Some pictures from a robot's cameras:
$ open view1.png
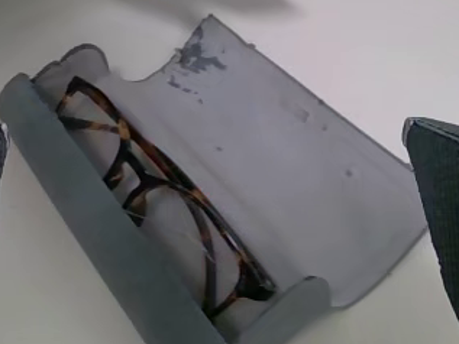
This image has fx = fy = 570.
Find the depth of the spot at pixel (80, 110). 24.6 centimeters
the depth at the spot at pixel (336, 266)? 22.6 centimeters
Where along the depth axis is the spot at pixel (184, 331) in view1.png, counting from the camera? 18.0 centimeters
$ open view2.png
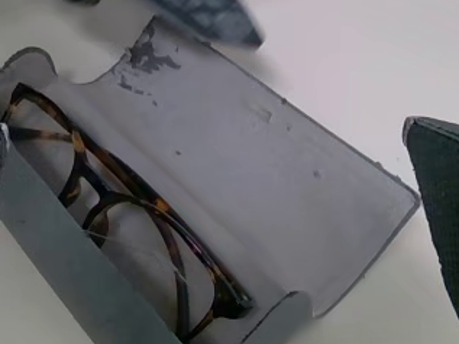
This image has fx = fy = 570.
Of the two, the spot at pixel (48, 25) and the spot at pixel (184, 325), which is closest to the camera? the spot at pixel (184, 325)
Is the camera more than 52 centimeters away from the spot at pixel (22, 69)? no
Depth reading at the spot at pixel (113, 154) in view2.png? 25.0 centimeters
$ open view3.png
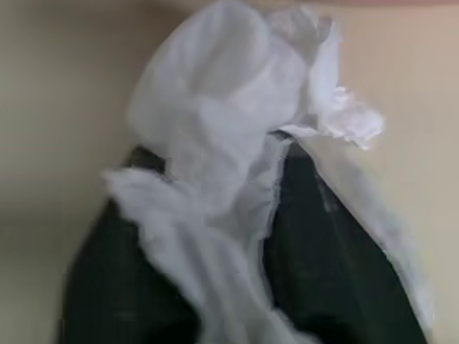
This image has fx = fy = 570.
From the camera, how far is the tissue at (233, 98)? 7.6 centimeters
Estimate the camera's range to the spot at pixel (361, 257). 6.7 centimeters
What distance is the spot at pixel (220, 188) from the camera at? 7.0 centimeters
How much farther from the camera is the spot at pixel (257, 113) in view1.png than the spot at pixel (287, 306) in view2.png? 7.7 centimeters
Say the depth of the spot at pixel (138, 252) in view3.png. 6.5 centimeters
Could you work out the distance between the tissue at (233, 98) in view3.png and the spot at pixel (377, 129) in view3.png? 3.1 centimeters
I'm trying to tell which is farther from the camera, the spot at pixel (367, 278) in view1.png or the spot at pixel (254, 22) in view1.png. the spot at pixel (254, 22) in view1.png
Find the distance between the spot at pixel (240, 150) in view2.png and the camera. 25.7 centimeters
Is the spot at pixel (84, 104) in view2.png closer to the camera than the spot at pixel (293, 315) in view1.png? no
